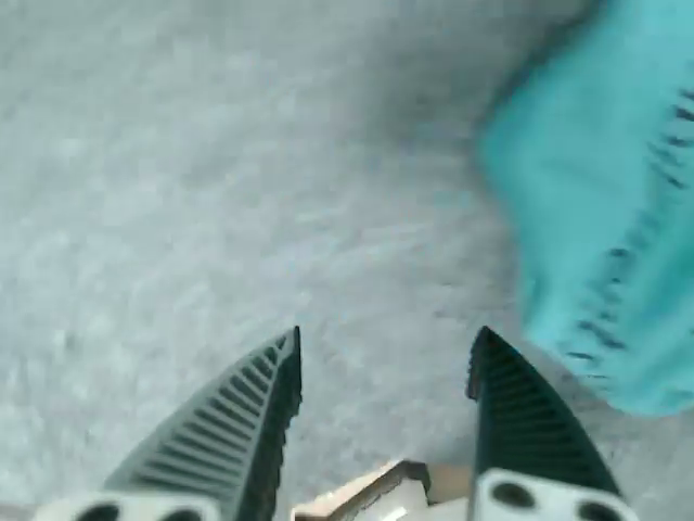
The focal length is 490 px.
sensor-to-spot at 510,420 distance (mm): 92
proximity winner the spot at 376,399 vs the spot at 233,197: spot at 233,197
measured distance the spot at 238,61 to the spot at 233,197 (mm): 49
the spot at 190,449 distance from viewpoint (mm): 85
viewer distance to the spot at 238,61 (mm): 171
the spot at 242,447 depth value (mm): 86
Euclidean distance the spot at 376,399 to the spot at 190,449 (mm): 152
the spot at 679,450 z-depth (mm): 253
